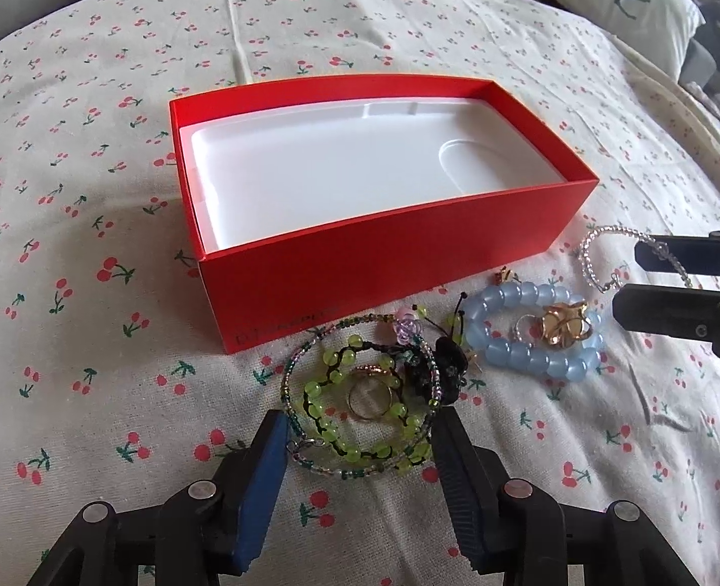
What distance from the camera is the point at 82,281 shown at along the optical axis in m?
0.13

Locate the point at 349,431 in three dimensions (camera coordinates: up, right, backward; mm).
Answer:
(-50, -4, -129)

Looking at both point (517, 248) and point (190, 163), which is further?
point (517, 248)

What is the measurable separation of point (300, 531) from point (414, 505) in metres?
0.04

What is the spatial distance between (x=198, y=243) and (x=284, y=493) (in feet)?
0.29

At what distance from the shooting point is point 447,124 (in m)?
0.18

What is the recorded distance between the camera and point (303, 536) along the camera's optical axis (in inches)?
4.15

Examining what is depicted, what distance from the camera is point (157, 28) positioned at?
0.25 meters

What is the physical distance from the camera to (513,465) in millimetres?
129

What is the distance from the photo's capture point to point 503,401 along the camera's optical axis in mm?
146

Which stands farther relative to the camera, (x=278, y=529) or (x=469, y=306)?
(x=469, y=306)

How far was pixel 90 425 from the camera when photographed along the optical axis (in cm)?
10.7

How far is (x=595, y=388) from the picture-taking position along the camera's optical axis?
0.501 ft

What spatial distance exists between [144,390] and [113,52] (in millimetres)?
323

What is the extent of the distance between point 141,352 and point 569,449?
185 mm

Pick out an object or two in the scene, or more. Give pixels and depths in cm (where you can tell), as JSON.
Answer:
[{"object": "wire bracelet", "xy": [293, 375]}, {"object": "red box", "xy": [390, 258], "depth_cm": 13.3}]

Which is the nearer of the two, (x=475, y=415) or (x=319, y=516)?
(x=319, y=516)

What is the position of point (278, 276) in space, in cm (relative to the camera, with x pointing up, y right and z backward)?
(0.5, -2.5, -11.3)
